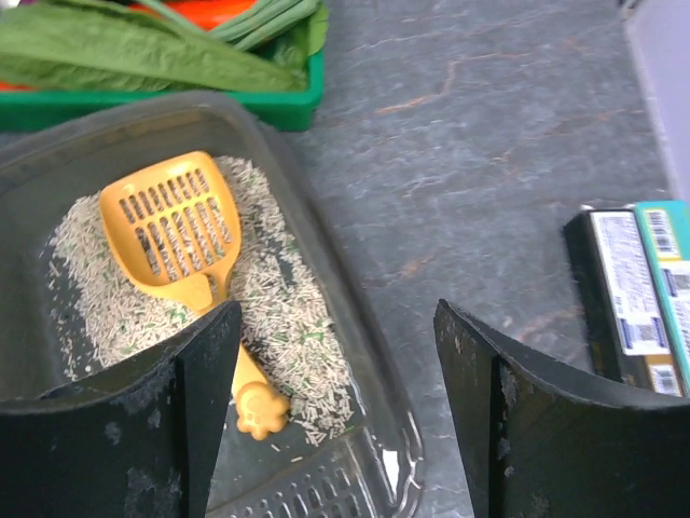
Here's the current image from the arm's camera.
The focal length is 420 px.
Check whether the yellow litter scoop at [170, 218] sits less than 11 centimetres away from the jaw tips. True or false?
False
Check whether the litter box at [362, 474] sits less than 7 centimetres away from the jaw tips. True or false?
False
